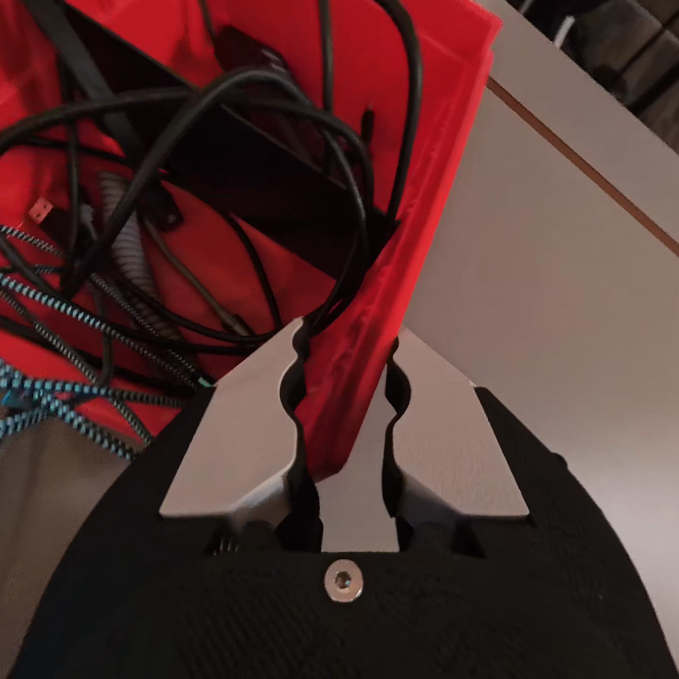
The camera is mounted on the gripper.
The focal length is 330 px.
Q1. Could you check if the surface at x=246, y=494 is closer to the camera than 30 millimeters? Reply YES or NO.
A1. NO

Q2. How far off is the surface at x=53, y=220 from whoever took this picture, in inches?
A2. about 7.3 inches

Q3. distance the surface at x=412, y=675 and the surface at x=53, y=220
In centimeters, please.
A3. about 24.4 centimeters

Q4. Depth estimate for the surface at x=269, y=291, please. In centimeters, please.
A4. about 21.1 centimeters

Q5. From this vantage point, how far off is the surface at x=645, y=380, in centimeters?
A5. about 28.8 centimeters

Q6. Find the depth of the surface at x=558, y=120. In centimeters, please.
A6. about 38.5 centimeters

